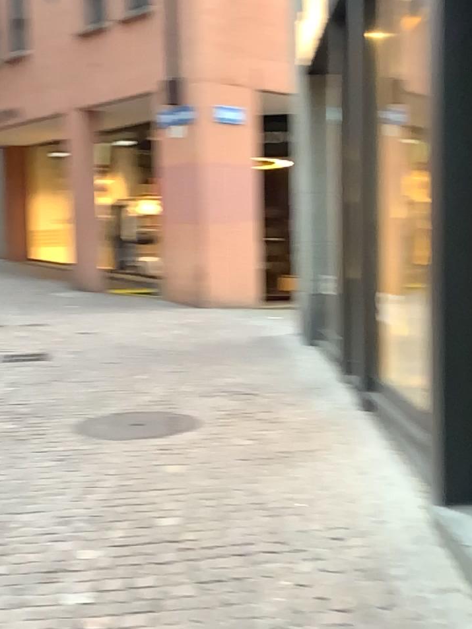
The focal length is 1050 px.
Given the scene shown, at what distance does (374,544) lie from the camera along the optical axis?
3.77 meters

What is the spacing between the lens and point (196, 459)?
16.3ft

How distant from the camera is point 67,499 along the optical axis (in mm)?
4483

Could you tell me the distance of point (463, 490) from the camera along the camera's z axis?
13.1 ft

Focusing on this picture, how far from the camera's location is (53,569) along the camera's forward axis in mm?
3675

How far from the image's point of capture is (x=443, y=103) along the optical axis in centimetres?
393

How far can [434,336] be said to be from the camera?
4020 millimetres

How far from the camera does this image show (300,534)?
3.90 meters

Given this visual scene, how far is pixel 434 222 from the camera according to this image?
3.99m
